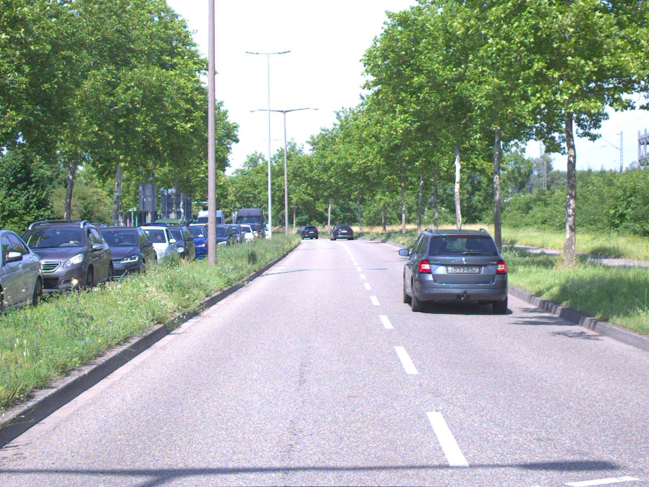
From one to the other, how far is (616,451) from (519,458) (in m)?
0.79

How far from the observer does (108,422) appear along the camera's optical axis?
10.0 metres

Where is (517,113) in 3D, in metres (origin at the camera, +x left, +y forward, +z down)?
(-6.47, 46.59, -4.34)

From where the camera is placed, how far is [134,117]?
7414 cm

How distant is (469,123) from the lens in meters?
53.7

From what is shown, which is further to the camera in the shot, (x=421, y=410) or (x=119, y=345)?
(x=119, y=345)

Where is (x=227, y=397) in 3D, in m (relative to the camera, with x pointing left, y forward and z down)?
(0.80, 11.49, 1.27)

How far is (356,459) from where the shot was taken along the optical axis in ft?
28.7

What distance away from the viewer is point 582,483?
8045mm

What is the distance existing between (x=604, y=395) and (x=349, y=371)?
2.65m

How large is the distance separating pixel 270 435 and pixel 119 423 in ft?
3.95

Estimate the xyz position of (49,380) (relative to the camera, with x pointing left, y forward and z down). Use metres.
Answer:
(2.19, 11.06, 1.08)

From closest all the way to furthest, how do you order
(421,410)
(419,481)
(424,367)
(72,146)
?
(419,481)
(421,410)
(424,367)
(72,146)

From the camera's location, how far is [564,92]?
122 ft

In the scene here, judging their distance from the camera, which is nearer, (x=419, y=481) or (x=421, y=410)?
(x=419, y=481)

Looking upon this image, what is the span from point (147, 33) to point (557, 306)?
42.0m

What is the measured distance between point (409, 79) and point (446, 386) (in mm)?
37159

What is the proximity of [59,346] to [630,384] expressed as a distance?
17.4 feet

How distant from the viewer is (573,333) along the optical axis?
64.3 feet

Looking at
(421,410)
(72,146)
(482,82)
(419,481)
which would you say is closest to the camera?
(419,481)

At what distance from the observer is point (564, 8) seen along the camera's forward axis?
32251 millimetres

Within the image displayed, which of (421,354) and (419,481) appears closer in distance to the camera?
(419,481)

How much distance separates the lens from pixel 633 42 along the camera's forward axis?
104 feet
